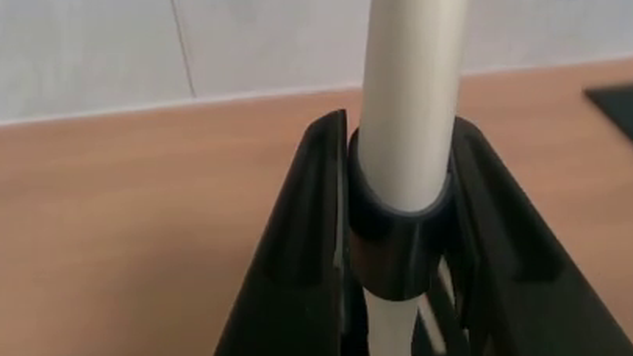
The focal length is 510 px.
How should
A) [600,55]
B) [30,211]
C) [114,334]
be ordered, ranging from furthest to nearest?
[600,55] > [30,211] > [114,334]

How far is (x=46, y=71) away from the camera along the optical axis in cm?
58.3

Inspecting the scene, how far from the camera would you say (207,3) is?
0.557 m

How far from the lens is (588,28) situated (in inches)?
23.78

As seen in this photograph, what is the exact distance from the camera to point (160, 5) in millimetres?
548

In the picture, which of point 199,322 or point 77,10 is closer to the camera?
point 199,322

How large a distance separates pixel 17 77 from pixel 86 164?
133 mm

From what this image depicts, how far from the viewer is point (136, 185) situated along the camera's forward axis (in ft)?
1.755

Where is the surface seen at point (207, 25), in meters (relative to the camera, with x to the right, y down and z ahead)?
(-0.122, -0.171, 0.577)

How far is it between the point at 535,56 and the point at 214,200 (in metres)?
0.425

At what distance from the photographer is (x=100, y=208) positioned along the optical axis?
1.674ft

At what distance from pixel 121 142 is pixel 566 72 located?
0.536m

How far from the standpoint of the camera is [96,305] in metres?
0.432

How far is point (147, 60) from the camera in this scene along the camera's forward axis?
0.596m

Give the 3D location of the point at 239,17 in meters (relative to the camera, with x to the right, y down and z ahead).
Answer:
(-0.086, -0.181, 0.577)

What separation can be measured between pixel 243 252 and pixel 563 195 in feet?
0.939

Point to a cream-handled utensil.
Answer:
(413, 55)

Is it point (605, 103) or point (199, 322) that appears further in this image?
point (605, 103)
